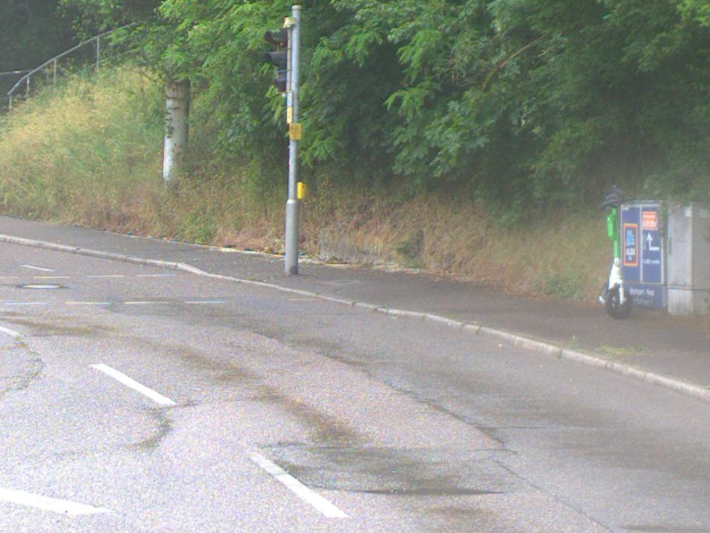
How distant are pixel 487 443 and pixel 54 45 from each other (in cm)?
3843

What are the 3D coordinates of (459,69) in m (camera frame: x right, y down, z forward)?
(1.32, -2.49, 34.84)

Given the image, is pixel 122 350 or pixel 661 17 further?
pixel 661 17

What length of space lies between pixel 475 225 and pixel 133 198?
9854 mm

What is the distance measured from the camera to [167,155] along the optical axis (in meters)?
43.9

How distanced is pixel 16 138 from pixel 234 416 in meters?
33.0

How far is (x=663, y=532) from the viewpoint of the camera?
12894 mm

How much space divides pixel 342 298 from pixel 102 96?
18.1 meters

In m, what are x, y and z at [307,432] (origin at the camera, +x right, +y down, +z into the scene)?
(-0.30, 1.02, 16.96)

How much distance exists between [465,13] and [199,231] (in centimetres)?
1020

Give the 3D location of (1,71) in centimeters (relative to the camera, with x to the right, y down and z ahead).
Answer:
(-713, -392, 5479)

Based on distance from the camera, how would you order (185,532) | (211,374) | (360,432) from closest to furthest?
1. (185,532)
2. (360,432)
3. (211,374)

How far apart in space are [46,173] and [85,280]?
507 inches

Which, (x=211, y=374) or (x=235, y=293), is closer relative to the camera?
(x=211, y=374)

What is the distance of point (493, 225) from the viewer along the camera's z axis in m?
33.9

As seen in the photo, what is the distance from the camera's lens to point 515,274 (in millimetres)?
32550

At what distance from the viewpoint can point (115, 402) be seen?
1852 centimetres

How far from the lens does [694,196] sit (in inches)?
1090

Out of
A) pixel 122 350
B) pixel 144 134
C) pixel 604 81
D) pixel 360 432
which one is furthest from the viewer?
pixel 144 134

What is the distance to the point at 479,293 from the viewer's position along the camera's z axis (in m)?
30.6

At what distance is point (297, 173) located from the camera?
38812 mm

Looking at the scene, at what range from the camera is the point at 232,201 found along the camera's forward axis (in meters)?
40.3
